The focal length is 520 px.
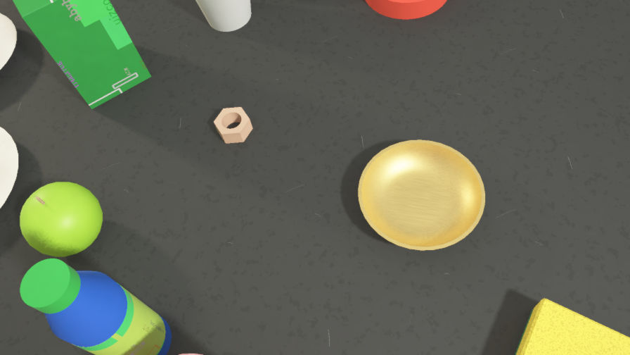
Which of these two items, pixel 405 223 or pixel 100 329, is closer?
pixel 100 329

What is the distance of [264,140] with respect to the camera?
534 mm

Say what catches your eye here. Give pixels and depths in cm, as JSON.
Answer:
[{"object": "bottle", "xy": [93, 311], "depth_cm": 33.2}, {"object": "bowl", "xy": [421, 195], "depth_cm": 48.1}, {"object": "nut", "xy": [230, 118], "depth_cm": 54.2}]

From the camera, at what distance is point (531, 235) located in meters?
0.46

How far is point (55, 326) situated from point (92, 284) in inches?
1.33

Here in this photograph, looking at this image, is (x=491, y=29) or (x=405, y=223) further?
(x=491, y=29)

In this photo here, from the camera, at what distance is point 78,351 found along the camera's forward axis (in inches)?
17.47

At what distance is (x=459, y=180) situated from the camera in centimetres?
47.8

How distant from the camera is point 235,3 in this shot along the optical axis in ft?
1.90

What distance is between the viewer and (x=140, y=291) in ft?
1.53

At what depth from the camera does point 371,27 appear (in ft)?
1.96

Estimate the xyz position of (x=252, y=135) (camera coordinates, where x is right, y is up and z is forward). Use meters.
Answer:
(-0.065, 0.043, 0.539)

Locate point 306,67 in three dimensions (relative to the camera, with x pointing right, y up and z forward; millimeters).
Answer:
(-10, 120, 577)

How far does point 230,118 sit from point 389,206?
0.19 meters

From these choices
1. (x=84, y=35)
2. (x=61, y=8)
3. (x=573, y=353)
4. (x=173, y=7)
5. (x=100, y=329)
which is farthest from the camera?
(x=173, y=7)

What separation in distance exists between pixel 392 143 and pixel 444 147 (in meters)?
0.06

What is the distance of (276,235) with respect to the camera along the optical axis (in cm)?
48.0

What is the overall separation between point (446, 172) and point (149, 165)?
295mm
